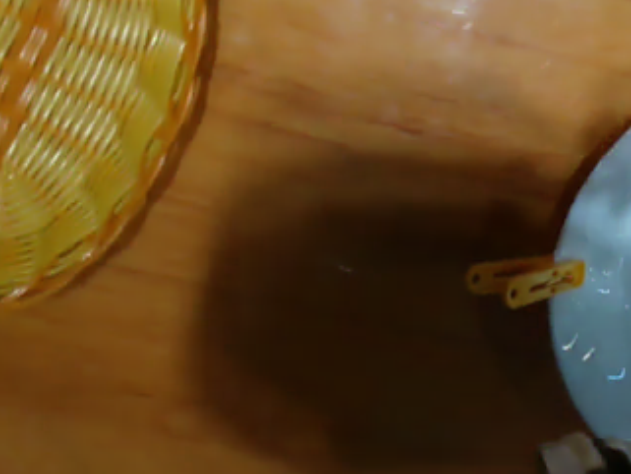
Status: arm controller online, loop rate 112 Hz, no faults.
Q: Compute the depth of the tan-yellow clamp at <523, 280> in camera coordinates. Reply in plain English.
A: Approximately 35.2cm.
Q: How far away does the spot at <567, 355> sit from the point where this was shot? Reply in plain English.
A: Depth: 39.0cm.
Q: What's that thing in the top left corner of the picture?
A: A woven wicker basket
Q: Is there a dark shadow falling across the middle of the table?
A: Yes, there is.
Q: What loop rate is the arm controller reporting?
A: The arm controller is reporting a loop rate of 112 Hz.
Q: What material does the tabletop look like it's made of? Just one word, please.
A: Wood
